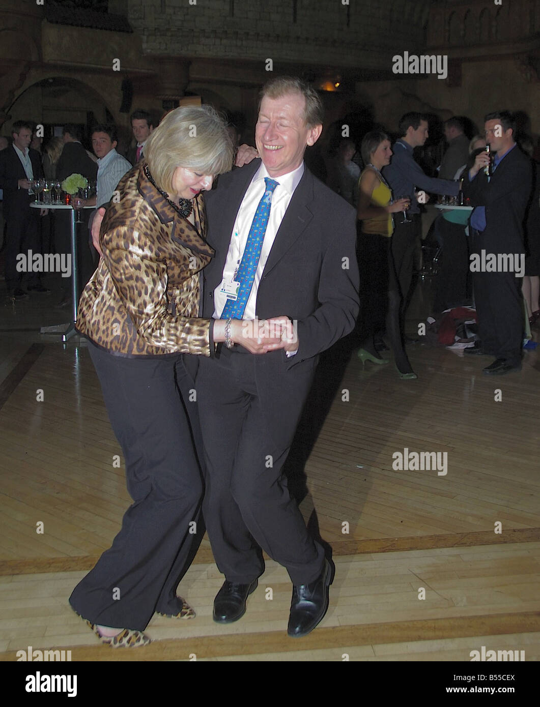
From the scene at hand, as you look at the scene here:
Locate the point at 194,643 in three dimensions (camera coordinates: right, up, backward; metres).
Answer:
(-0.24, -0.92, -2.41)

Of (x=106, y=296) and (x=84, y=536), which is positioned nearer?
(x=106, y=296)

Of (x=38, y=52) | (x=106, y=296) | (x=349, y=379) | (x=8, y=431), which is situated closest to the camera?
(x=106, y=296)

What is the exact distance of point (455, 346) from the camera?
256 inches

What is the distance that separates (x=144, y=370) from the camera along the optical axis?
7.24ft

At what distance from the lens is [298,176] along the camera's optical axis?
2338 millimetres

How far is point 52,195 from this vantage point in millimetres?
6848

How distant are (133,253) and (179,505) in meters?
0.77

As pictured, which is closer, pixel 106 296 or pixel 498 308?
pixel 106 296

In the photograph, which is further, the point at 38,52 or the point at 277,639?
the point at 38,52

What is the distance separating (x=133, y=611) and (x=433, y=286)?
8100 millimetres

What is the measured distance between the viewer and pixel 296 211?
2279 millimetres

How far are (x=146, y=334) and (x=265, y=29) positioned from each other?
1214 cm

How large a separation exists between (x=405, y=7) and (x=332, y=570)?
13460mm

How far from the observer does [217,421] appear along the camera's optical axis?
237 centimetres

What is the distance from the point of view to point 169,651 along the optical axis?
2.37 m

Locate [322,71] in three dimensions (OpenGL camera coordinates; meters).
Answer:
(0.97, 5.20, -13.98)

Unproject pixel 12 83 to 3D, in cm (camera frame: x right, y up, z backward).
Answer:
(-415, 437, -1221)

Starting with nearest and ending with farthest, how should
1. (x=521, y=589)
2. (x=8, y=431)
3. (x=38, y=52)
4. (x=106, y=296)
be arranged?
(x=106, y=296)
(x=521, y=589)
(x=8, y=431)
(x=38, y=52)

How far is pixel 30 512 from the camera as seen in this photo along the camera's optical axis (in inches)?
133

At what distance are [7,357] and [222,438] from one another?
13.7 ft

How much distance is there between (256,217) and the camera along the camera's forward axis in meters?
2.30

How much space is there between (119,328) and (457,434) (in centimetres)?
277
